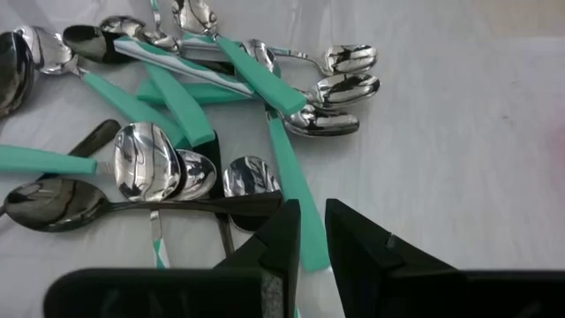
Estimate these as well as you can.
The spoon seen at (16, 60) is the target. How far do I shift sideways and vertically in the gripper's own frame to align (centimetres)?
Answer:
left by 22 cm, up by 5 cm
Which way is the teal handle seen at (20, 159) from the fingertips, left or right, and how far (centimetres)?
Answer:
left by 19 cm
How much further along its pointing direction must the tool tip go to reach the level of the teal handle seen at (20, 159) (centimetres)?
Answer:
roughly 8 cm
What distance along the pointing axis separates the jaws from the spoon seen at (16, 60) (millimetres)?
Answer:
roughly 141 mm
